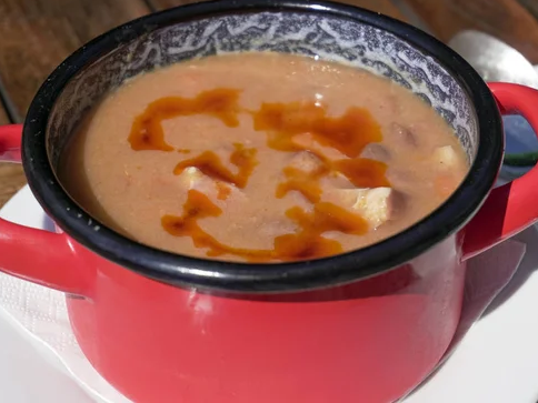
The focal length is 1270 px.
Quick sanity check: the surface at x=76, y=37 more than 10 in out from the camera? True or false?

True

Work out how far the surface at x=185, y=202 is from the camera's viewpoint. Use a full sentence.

The depth of the surface at x=185, y=202 is 36.4 cm.

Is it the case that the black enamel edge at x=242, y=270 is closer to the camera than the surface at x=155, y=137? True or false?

True

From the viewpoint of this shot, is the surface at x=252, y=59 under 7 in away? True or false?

False

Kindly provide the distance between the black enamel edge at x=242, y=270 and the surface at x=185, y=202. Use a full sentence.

In the real scene, the black enamel edge at x=242, y=270 and the surface at x=185, y=202 are separated by 6.2 cm, point to point.

